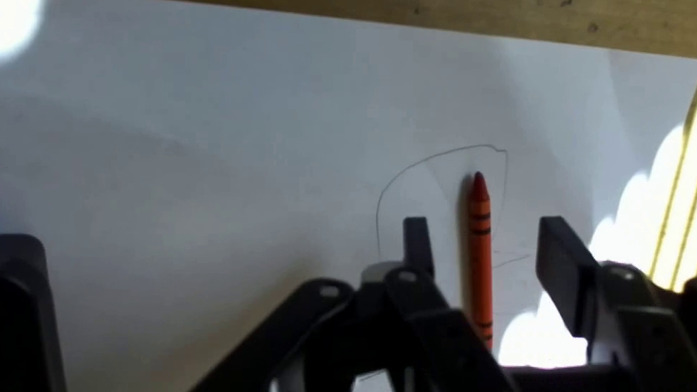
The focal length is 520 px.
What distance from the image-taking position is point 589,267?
0.421 ft

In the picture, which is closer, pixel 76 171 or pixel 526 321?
pixel 76 171

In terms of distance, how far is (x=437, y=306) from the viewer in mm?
112

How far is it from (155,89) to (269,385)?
10.6 cm

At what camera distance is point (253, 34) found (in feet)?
0.532

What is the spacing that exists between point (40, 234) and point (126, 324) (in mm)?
41

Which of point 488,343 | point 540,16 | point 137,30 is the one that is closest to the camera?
point 137,30

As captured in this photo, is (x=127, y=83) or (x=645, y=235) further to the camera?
(x=645, y=235)

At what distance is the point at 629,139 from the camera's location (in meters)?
0.211

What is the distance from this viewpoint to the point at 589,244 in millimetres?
226

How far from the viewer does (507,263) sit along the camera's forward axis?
0.716 ft

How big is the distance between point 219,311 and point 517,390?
5.42 inches

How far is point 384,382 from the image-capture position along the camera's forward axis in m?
0.224

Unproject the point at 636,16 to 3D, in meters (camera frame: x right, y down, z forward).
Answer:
(0.109, -0.068, 0.188)

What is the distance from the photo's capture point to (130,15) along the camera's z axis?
0.505ft

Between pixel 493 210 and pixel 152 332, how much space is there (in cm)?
13.5

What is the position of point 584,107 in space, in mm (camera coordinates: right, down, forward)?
(94, -35, 199)

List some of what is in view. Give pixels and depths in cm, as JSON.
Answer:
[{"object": "white paper", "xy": [220, 141], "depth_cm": 17.3}, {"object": "red-orange crayon", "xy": [480, 261], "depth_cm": 20.9}]
